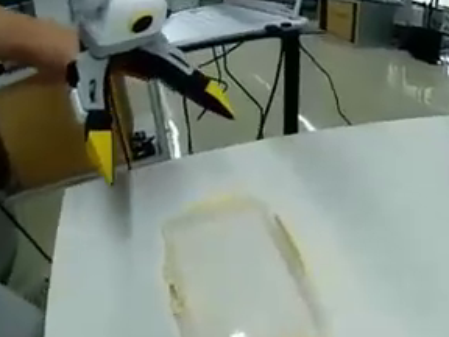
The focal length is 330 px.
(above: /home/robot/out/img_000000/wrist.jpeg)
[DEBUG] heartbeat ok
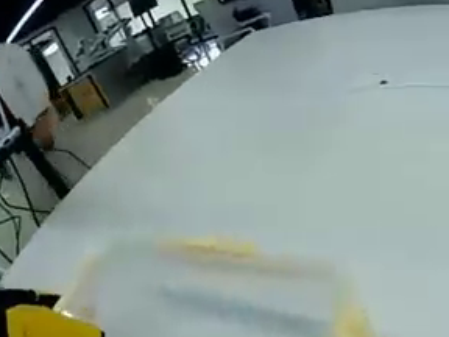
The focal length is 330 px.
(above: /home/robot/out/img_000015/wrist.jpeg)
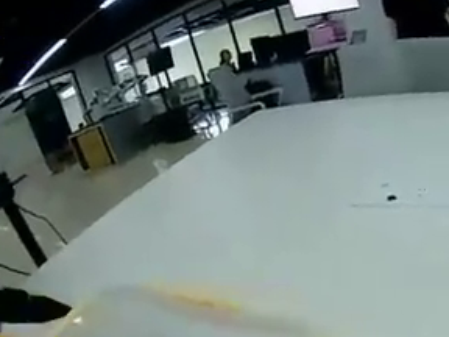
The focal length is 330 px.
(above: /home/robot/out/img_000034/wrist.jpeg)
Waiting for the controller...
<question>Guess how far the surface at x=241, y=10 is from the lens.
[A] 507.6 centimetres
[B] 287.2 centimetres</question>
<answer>A</answer>
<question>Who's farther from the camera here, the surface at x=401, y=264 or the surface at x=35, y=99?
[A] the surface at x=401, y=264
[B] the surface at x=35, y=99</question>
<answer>B</answer>
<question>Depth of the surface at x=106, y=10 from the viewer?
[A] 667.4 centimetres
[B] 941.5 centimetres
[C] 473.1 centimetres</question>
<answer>C</answer>
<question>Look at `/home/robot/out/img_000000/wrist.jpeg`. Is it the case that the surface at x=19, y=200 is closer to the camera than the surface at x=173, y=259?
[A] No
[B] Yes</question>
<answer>A</answer>
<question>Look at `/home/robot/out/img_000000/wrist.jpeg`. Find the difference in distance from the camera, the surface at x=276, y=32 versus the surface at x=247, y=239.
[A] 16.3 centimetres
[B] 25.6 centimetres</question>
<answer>A</answer>
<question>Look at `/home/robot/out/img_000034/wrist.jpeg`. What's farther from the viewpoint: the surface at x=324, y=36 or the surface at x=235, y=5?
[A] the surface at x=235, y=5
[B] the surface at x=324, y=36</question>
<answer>A</answer>
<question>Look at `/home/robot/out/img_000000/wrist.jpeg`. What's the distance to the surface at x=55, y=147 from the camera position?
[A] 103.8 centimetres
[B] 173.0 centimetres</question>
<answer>B</answer>
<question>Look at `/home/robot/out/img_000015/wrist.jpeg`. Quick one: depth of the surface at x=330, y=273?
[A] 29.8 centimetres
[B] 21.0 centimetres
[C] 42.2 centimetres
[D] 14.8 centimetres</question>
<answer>B</answer>
